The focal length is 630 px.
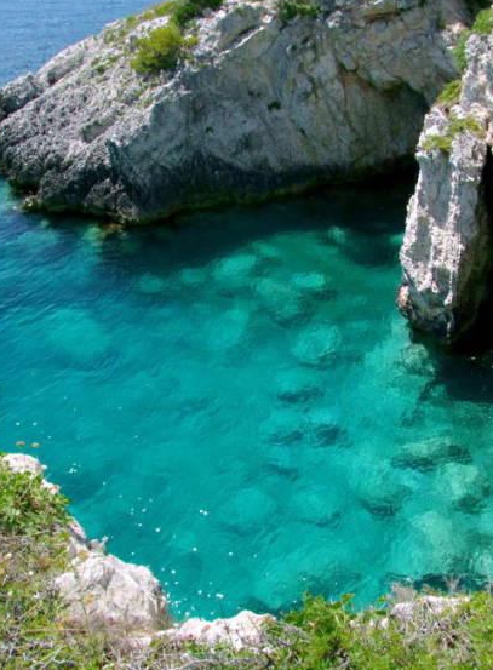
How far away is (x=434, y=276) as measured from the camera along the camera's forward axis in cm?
2115

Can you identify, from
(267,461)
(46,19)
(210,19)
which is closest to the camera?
(267,461)

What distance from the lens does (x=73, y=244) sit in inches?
1201

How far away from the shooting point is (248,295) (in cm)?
2557

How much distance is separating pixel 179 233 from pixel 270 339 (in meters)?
9.67

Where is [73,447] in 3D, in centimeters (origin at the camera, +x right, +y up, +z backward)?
(-535, -347, -1964)

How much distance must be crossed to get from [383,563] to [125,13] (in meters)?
70.4

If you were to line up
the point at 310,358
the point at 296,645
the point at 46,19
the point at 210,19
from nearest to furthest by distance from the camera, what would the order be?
the point at 296,645 → the point at 310,358 → the point at 210,19 → the point at 46,19

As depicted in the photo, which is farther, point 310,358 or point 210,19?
point 210,19

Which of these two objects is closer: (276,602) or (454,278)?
(276,602)

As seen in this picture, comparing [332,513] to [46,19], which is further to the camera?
[46,19]

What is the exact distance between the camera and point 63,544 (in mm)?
12141

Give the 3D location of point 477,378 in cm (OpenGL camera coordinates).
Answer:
(744, -139, -2067)

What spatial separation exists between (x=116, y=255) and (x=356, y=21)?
1505cm

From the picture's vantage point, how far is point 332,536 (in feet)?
54.6

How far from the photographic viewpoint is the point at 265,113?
30.7m

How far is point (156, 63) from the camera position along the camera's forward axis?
31.4 meters

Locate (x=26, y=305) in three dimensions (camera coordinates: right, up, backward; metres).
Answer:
(-9.26, 1.22, -26.37)

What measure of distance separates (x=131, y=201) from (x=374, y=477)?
1919 cm

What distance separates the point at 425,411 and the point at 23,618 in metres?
13.1

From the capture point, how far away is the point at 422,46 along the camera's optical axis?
2729cm

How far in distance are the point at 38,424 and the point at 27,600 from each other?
10126 mm

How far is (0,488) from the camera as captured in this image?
41.1 feet
